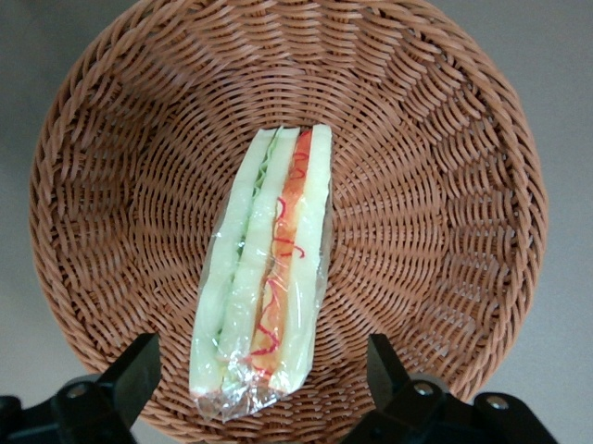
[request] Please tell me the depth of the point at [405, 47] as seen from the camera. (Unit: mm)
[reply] The point at [405, 47] sits about 196mm away.
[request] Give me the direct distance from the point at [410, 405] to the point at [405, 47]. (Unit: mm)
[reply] 179mm or so.
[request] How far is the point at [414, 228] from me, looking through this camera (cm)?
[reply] The depth is 24.5cm.
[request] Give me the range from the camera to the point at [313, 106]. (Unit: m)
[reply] Looks like 0.236m.
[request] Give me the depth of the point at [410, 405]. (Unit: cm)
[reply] 10.0cm, roughly.
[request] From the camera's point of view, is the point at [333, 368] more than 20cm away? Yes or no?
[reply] yes
